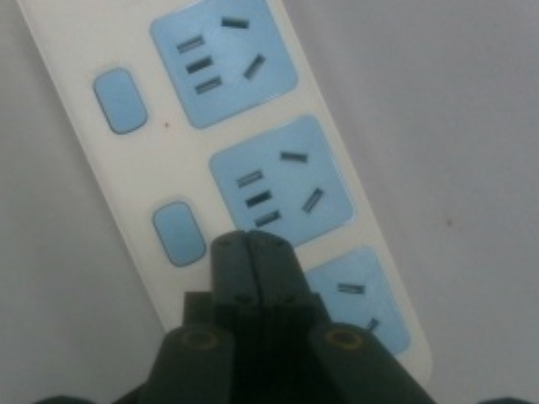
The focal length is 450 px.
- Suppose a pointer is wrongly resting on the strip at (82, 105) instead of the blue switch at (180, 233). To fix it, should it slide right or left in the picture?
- right
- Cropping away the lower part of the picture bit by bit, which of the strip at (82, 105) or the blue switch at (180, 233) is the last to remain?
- the strip
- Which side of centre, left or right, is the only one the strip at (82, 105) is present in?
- left
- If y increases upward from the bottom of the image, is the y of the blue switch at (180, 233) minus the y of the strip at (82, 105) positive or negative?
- negative
